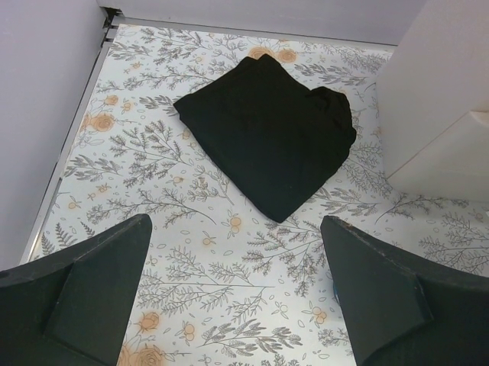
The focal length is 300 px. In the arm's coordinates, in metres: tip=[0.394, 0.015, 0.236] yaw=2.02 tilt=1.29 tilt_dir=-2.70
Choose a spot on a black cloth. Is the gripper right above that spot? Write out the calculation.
Black cloth: pixel (279, 136)
Going straight down, the gripper lands at: (231, 275)
Error right in the picture ≈ 0.060 m
Error up in the picture ≈ 0.172 m
Picture right, in the arm's axes = (cos(yaw), sin(yaw)) = (cos(2.02), sin(2.02)) = (-0.434, 0.901)
Picture up, in the arm's axes = (-sin(yaw), cos(yaw)) = (-0.901, -0.434)
Move = error right × picture right + error up × picture up = 0.060 × (-0.434, 0.901) + 0.172 × (-0.901, -0.434) = (-0.181, -0.021) m
New position = tip + move = (0.394, 0.015) + (-0.181, -0.021) = (0.213, -0.006) m
Distance to move = √((-0.181)² + (-0.021)²) = 0.182 m
Lined up (within 0.02 m)? 0.182 ≥ 0.02, so no
